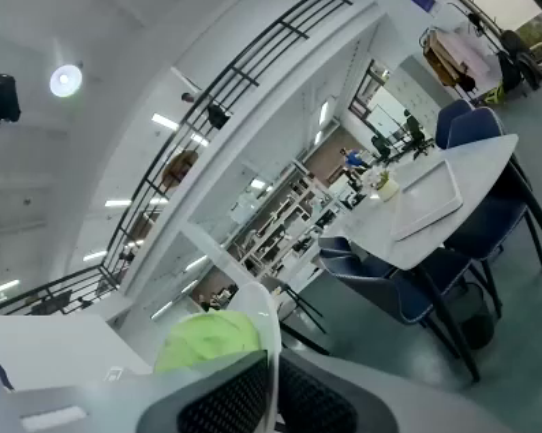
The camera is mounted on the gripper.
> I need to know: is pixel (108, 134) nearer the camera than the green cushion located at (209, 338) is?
no
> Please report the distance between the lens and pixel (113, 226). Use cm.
437.8 cm
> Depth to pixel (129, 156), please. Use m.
3.963 m
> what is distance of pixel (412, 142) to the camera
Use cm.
482.2 cm
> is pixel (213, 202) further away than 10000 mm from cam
no
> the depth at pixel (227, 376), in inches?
2.7 in
